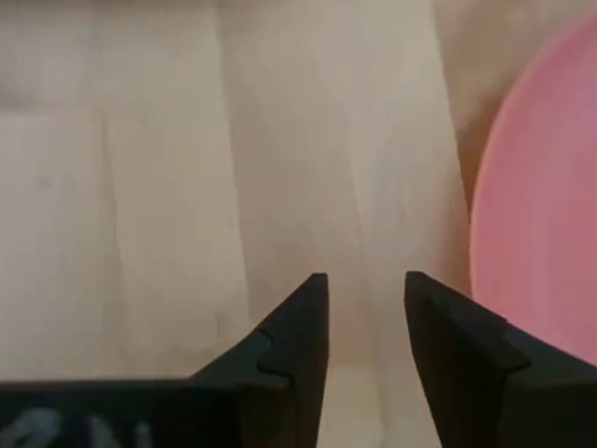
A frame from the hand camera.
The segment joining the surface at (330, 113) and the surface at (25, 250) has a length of 12.6 cm.
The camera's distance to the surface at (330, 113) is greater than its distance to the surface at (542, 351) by 10.2 cm.
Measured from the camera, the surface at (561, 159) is 16.3 cm away.
